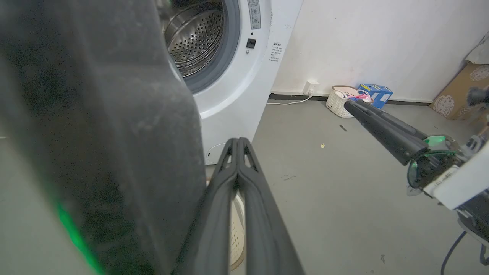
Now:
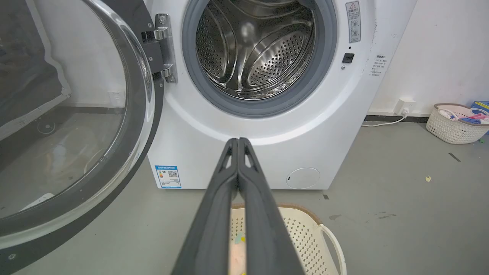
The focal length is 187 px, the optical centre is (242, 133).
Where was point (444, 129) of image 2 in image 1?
[338, 106]
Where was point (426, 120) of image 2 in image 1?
[326, 99]
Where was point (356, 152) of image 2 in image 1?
[271, 127]
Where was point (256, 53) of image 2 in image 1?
[173, 28]
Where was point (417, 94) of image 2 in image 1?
[320, 78]
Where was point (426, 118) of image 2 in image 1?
[326, 97]
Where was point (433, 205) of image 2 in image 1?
[324, 165]
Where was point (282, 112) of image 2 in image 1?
[196, 91]
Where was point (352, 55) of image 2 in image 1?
[254, 40]
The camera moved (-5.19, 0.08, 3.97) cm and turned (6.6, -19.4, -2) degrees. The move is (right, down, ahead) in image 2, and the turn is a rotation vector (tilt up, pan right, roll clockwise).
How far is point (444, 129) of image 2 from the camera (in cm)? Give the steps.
Match in image 1: (338, 106)
Lens distortion: too large to triangulate
Estimated depth ≈ 98.1 cm
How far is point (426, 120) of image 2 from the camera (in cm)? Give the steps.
Match in image 1: (326, 99)
Lens distortion: too large to triangulate
Estimated depth ≈ 114.4 cm
